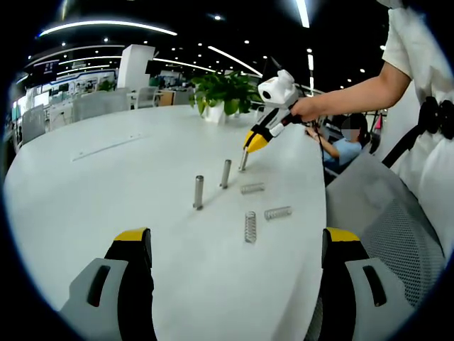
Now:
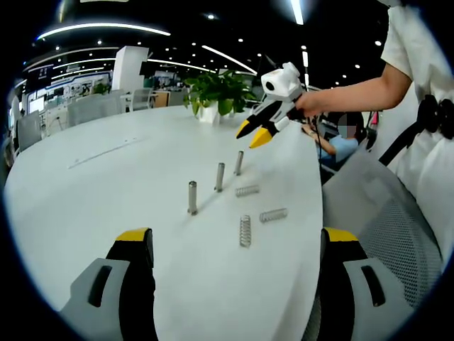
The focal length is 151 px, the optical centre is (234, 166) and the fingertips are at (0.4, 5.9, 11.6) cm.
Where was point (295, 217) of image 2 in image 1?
[299, 216]
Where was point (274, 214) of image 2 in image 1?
[279, 212]
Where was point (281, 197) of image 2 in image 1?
[285, 196]
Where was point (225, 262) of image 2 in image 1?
[229, 258]
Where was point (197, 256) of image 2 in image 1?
[201, 251]
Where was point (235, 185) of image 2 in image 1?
[241, 183]
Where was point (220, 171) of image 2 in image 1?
[227, 168]
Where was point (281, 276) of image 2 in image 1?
[284, 274]
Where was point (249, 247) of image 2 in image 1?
[254, 244]
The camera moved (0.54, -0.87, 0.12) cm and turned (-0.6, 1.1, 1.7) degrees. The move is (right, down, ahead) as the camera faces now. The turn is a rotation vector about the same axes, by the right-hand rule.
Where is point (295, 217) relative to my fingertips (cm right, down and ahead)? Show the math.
Same point in image 1: (299, 216)
Lens distortion: too large to triangulate
Depth by eye: about 25.7 cm
Right of the camera: about 11.6 cm
Down from the camera: about 9.7 cm
Offset = (right, down, depth) - fingertips = (11.6, 9.7, 25.7) - (0.4, 5.9, 11.6) = (11.2, 3.8, 14.1) cm
Between the fingers? no
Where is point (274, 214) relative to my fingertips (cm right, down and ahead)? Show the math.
Same point in image 1: (279, 212)
Lens distortion: small
Corrected for the turn = (279, 212) rotated by (0.6, -1.1, -1.7) degrees = (277, 209)
Disparity in y = 209 - 214 = -5 px, too small to triangulate
Depth by eye: about 24.7 cm
Right of the camera: about 7.1 cm
Down from the camera: about 8.4 cm
Offset = (right, down, depth) - fingertips = (7.1, 8.4, 24.7) - (0.4, 5.9, 11.6) = (6.7, 2.5, 13.1) cm
Between the fingers? no
